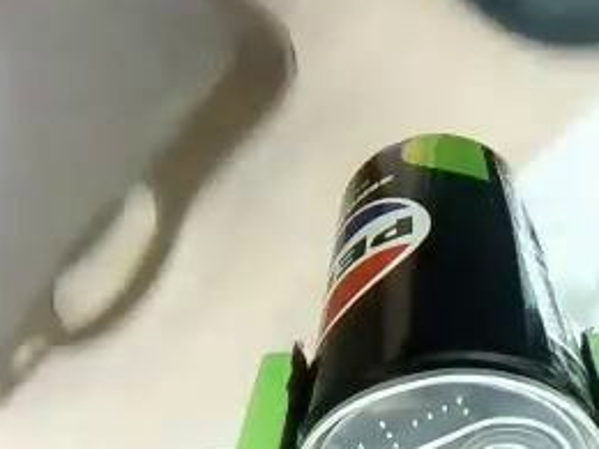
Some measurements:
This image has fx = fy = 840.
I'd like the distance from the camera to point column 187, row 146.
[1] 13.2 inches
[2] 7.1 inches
1
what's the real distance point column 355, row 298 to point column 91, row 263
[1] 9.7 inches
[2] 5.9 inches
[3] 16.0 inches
1
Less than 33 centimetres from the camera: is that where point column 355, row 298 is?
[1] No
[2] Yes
2
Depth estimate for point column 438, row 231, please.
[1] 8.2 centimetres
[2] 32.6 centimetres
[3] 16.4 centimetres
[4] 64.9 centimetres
3
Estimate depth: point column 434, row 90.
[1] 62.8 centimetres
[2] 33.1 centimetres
2
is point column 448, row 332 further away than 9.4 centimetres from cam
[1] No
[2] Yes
2
